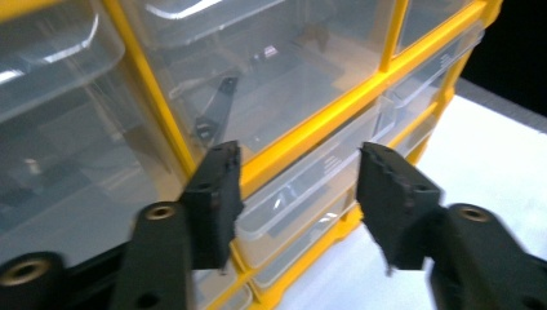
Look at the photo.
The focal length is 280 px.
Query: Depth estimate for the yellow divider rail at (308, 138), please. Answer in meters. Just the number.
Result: 0.136
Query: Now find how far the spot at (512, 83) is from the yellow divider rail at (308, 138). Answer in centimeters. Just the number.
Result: 140.9
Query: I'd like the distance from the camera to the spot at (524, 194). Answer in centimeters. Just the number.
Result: 33.8
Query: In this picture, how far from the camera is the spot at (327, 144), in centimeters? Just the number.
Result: 14.7
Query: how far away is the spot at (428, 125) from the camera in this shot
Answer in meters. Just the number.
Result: 0.282
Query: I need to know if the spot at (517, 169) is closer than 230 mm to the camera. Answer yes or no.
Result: no
